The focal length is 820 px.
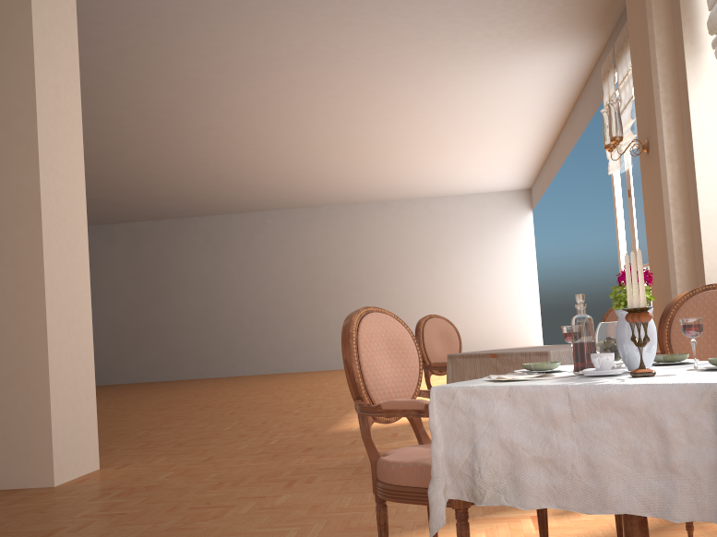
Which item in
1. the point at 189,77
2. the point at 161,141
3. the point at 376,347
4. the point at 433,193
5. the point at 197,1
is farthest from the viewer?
the point at 433,193

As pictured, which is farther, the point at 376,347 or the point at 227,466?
the point at 227,466

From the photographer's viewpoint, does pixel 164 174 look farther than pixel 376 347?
Yes

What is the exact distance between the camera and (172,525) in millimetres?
3842

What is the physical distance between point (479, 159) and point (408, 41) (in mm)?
6821

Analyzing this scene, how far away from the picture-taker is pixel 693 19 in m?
5.00

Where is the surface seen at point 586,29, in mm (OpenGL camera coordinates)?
(2508, 2633, -8996)

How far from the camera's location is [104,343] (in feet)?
67.4

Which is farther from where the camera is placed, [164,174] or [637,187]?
[164,174]

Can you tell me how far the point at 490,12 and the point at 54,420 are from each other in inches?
226

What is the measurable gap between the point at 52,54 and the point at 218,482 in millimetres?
3114

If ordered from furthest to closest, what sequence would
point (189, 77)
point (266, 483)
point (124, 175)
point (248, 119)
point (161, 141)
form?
point (124, 175), point (161, 141), point (248, 119), point (189, 77), point (266, 483)

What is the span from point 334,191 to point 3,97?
12816mm

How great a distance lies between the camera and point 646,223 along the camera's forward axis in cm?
564

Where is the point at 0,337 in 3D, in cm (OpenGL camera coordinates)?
(-231, -44, -534)

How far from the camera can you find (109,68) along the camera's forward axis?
935cm

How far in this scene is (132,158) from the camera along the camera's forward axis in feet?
45.1

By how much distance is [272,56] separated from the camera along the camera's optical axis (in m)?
9.28

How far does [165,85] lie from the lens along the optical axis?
10.1m

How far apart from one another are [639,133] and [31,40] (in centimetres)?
413

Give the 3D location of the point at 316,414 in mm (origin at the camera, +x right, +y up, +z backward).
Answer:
(-455, -1571, -8771)

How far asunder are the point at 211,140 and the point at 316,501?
9.56 m

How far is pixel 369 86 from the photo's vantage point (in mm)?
10601
